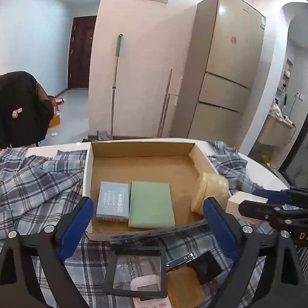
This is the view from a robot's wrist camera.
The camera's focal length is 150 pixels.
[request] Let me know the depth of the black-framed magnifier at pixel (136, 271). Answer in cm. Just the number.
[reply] 14.8
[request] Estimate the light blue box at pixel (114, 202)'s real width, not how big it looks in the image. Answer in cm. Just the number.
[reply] 4.6
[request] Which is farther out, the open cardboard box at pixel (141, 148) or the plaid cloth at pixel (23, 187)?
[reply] open cardboard box
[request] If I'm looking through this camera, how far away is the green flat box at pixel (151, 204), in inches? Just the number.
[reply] 9.2
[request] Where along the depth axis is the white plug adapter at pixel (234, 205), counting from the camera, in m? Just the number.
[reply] 0.150
